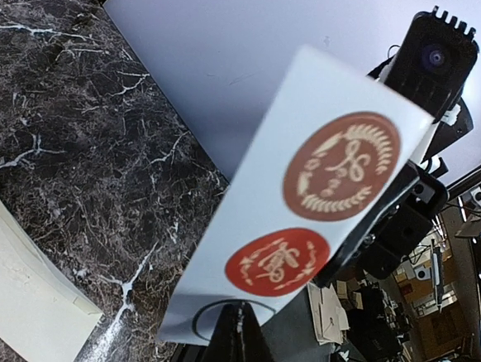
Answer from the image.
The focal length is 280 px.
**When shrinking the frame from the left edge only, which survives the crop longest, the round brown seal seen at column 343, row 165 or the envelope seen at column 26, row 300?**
The round brown seal.

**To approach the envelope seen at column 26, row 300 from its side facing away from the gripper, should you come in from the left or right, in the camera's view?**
Left.

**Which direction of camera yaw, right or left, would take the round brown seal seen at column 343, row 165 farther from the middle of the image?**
Left.

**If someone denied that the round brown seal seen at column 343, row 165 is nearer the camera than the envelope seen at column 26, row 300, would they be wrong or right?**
Wrong.

